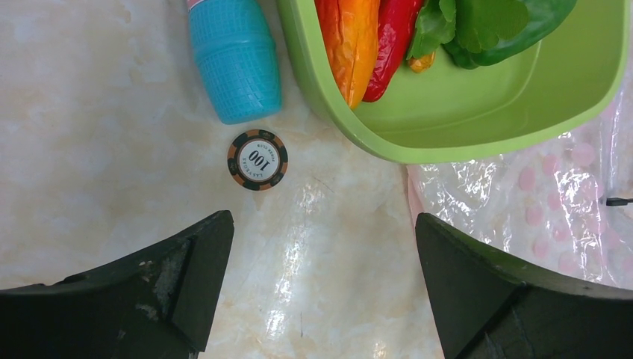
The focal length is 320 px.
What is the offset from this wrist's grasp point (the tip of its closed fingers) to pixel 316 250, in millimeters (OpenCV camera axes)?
(-4, 32, 87)

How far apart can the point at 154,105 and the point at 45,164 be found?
0.204ft

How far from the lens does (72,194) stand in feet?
0.566

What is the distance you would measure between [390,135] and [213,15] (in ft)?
0.450

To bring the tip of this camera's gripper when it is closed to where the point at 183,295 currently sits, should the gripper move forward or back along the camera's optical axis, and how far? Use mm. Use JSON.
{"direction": "back", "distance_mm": 50}

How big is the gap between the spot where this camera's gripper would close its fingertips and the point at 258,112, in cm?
6.8

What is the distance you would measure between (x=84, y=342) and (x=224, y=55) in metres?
0.137

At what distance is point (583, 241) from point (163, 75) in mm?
477

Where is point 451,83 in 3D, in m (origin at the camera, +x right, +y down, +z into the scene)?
(0.111, -0.082, 0.275)

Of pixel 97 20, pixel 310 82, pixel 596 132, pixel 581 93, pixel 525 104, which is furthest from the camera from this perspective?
pixel 596 132

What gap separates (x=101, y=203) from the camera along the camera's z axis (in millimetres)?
179

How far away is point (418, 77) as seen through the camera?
0.851 feet

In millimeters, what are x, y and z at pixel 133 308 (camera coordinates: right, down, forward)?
(-43, 30, 74)

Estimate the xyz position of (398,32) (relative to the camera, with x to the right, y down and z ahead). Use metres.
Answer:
(0.049, -0.094, 0.205)

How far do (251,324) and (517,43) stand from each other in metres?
0.274

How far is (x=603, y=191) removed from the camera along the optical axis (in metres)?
0.398

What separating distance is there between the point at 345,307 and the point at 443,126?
166mm

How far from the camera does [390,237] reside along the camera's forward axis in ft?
0.867

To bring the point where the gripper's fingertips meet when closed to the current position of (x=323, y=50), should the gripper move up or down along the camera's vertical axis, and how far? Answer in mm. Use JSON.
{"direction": "up", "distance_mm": 75}

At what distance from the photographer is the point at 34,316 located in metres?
0.050

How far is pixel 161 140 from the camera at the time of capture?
0.620 ft

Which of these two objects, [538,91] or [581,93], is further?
[538,91]

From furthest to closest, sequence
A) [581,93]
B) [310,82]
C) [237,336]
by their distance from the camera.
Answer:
[581,93], [237,336], [310,82]

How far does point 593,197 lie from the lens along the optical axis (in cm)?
38.9

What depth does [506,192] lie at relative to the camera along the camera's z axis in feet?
1.054

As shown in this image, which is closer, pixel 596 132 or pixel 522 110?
pixel 522 110

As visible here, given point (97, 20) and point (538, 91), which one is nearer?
point (97, 20)
